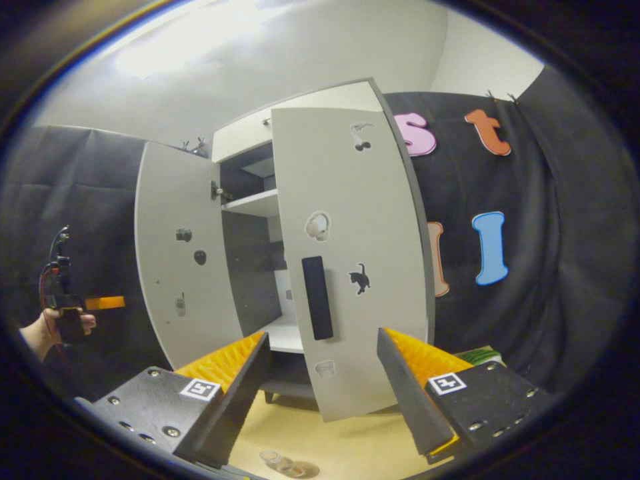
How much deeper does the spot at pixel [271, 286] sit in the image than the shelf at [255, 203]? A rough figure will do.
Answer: 191 millimetres.
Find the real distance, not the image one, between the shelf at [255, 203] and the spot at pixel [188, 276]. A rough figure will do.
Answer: 285 millimetres.
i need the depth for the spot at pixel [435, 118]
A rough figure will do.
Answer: 684 millimetres.
